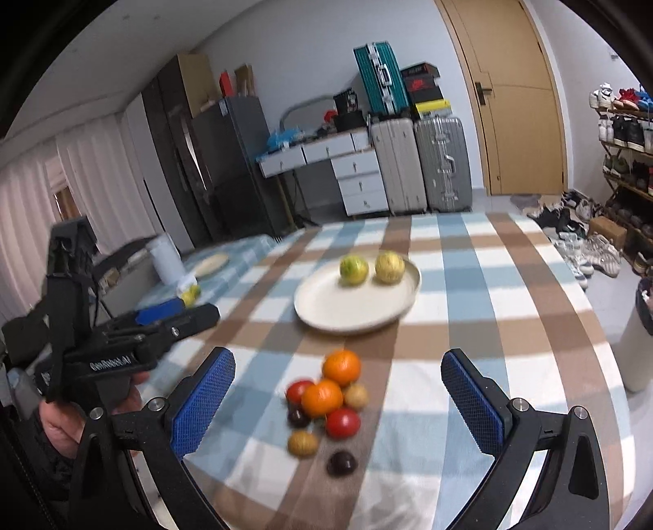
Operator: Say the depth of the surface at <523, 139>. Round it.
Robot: Roughly 162 centimetres
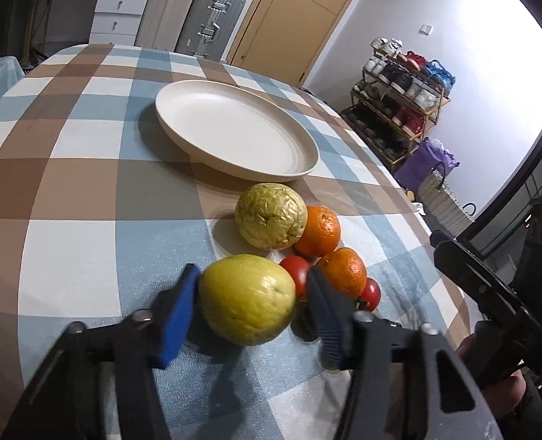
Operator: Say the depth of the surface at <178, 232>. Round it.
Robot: Roughly 15 centimetres
